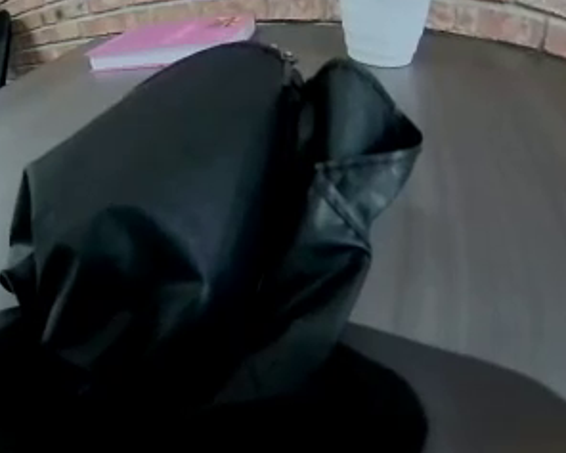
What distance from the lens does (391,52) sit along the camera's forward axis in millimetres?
282

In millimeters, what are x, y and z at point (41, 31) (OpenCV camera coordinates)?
(-644, -551, 488)

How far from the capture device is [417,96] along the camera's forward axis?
25.6cm

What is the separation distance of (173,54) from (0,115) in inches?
10.31

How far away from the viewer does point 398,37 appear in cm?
26.8

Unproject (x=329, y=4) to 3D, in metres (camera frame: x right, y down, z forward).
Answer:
(0.102, -0.335, 0.396)

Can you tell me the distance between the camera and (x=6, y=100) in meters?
0.272

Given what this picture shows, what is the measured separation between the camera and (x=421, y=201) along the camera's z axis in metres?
0.174

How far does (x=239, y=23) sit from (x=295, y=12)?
12.2 cm

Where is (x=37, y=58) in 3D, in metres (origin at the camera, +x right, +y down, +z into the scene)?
(-0.728, -0.519, 0.562)

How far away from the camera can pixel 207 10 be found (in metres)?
0.427

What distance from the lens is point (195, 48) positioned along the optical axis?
11.97 inches

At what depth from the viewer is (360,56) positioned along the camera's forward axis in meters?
0.299

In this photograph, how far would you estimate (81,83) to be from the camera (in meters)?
0.292

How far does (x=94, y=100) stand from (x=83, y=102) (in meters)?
0.017

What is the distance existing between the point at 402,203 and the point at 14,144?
33.9cm
